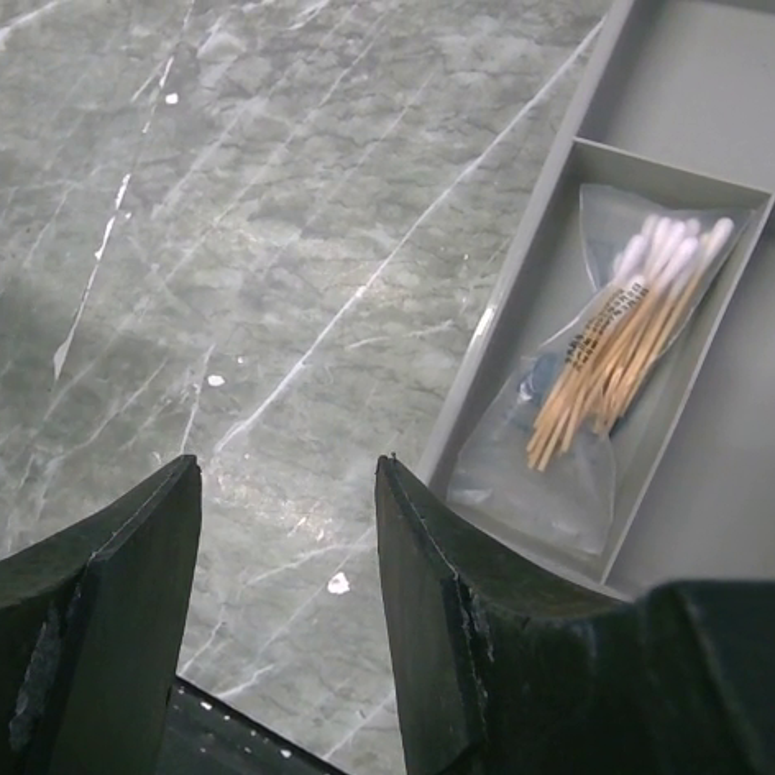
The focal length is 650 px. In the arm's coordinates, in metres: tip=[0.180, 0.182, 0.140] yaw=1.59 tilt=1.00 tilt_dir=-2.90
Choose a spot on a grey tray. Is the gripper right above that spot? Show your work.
Grey tray: at (697, 114)
Where the gripper would land: (402, 458)
Error right in the image ≈ 0.116 m
Error up in the image ≈ 0.133 m
Image right, in the arm's axes = (cos(yaw), sin(yaw)) = (cos(1.59), sin(1.59)) = (-0.019, 1.000)
Image up, in the arm's axes = (-sin(yaw), cos(yaw)) = (-1.000, -0.019)
Move = error right × image right + error up × image up = 0.116 × (-0.019, 1.000) + 0.133 × (-1.000, -0.019) = (-0.135, 0.113) m
New position = tip + move = (0.180, 0.182) + (-0.135, 0.113) = (0.045, 0.295) m
Distance to move = √((-0.135)² + 0.113²) = 0.176 m
Lined up (within 0.02 m)? 0.176 ≥ 0.02, so no
